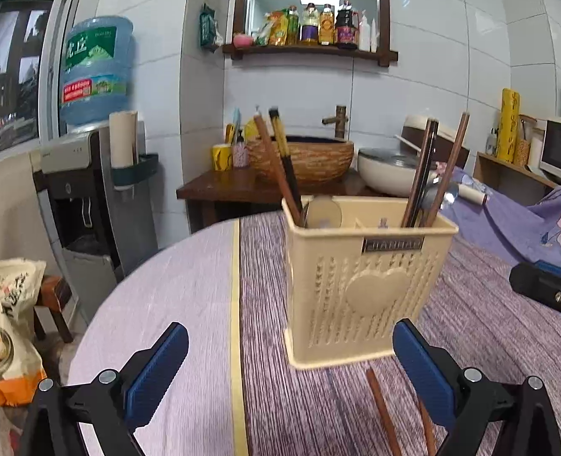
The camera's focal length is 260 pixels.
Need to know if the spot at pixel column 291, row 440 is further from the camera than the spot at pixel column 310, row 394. no
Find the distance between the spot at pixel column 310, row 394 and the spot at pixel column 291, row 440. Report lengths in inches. 2.0 inches
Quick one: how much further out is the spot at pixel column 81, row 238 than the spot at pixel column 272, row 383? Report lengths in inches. 20.2 inches
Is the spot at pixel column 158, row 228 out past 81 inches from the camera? no
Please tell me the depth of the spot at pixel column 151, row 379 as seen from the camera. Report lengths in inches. 2.7 inches
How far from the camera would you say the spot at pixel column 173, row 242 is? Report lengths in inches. 38.6 inches
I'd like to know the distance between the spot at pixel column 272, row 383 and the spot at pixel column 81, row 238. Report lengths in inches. 35.0 inches
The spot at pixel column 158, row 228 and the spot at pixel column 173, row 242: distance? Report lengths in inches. 3.4 inches
